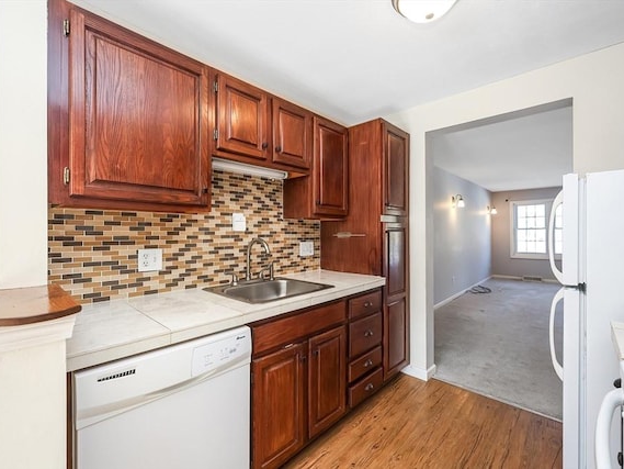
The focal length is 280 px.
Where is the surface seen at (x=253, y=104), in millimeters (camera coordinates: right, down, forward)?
(-361, -797, 1743)

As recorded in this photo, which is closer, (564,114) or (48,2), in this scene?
(48,2)

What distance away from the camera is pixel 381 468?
157 centimetres

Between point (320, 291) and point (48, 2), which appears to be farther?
point (320, 291)

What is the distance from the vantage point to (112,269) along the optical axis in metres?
1.45

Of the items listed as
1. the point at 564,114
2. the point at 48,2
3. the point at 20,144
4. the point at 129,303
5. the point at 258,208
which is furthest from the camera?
the point at 564,114

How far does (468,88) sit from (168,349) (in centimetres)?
267

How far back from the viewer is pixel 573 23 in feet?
5.19

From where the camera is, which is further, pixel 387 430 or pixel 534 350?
pixel 534 350

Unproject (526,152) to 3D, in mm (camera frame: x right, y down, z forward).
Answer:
(3061, -1174, 4175)

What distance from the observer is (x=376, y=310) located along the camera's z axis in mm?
2218

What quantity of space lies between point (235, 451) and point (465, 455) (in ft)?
4.41

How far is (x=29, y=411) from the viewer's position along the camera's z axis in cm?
64

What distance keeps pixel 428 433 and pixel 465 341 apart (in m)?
1.91

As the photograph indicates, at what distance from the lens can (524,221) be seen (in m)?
7.88

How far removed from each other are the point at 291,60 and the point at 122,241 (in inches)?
59.4

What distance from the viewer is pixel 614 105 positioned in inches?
69.4

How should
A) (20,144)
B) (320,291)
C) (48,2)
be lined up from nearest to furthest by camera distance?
(20,144), (48,2), (320,291)

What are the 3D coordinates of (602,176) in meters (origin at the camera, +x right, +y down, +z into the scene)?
(1.31, -0.26, 1.33)

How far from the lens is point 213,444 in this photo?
118 centimetres

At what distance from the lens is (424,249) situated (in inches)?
101

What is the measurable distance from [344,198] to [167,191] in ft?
4.82

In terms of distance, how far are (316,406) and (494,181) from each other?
6.81 metres
